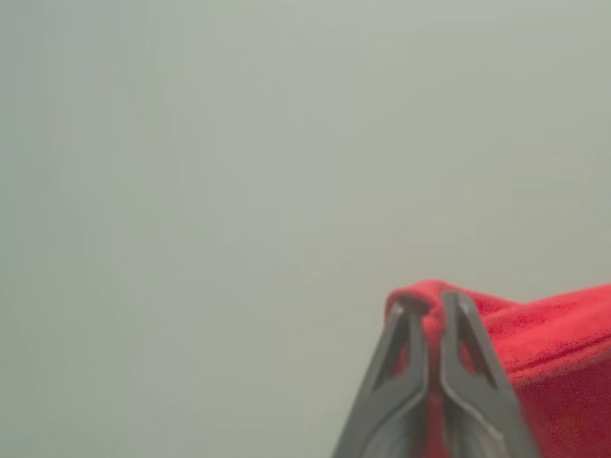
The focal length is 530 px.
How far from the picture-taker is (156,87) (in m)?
0.498

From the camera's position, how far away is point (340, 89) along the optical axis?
0.511 meters

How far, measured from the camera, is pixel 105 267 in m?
0.511

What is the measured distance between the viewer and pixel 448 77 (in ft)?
1.699

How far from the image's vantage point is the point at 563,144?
53.5 centimetres

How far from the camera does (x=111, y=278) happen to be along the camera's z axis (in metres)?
0.512

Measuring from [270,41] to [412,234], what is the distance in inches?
8.83

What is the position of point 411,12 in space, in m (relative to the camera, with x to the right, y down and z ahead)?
(0.101, -0.211, 0.508)

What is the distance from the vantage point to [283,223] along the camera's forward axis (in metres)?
0.519

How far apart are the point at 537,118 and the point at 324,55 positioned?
23.0 centimetres

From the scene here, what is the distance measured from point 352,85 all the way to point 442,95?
0.299 feet

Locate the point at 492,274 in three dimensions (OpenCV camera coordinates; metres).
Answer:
(0.197, 0.050, 0.544)

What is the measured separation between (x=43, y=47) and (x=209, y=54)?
0.414ft

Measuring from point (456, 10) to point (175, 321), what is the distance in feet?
1.310

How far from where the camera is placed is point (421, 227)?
53.2 centimetres

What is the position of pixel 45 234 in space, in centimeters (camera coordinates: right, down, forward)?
(-21.1, 0.5, 50.4)

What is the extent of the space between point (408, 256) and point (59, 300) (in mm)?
308

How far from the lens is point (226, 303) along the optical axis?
20.60 inches
